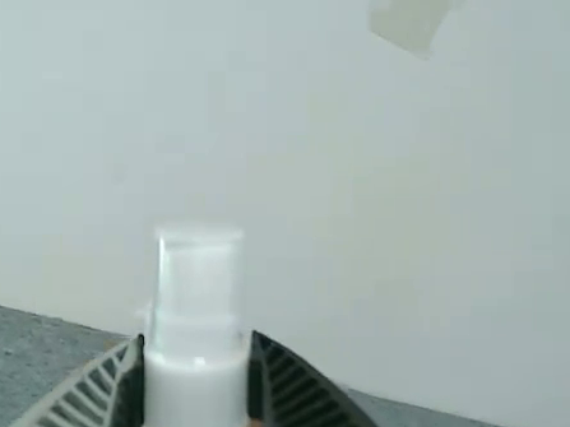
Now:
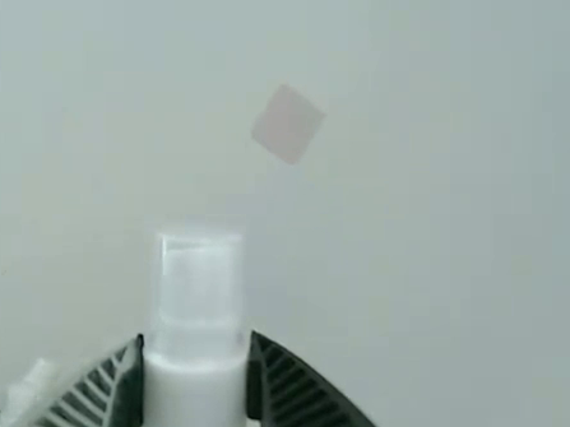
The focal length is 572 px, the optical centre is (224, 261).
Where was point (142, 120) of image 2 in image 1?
[248, 26]
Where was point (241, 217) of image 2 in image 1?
[363, 123]
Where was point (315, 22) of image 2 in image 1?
out of view
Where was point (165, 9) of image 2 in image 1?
out of view
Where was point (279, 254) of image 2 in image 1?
[408, 160]
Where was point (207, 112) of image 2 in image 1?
[318, 7]
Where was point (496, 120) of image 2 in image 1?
out of view
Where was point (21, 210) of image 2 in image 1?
[134, 139]
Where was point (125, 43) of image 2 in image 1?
out of view
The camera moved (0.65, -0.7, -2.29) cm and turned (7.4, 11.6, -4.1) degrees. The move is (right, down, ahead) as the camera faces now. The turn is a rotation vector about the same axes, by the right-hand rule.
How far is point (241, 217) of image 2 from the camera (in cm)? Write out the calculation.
In image 1: (363, 123)
Lens distortion: small
Without the rotation = (363, 123) rotated by (-7.4, -11.6, 4.1) degrees = (249, 208)
Disparity in y = 208 - 217 = -9 px, too small to triangulate
Depth by eye ≈ 60.3 cm
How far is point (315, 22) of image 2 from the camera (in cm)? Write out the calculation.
In image 1: out of view, so can't triangulate
Depth by eye ≈ 54.3 cm
